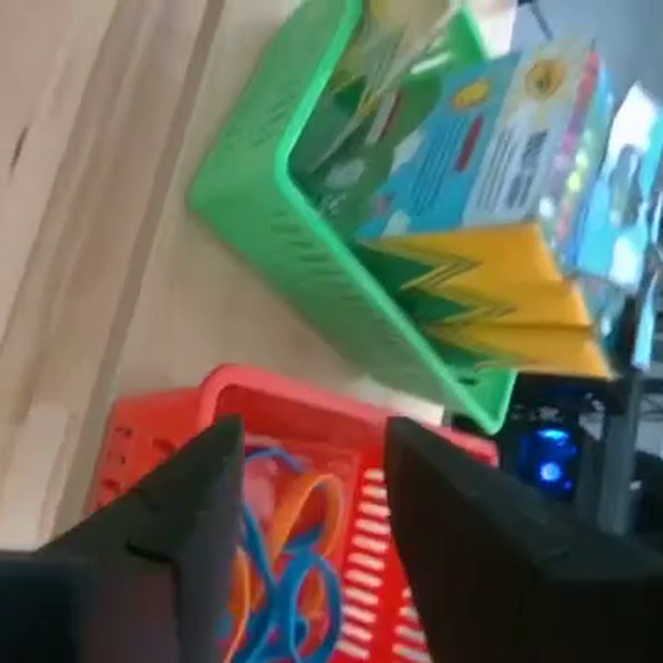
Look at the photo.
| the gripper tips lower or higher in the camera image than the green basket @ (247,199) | Lower. |
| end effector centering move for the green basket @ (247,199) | 18 millimetres to the left and 32 millimetres up. |
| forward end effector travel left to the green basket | 80 millimetres. |
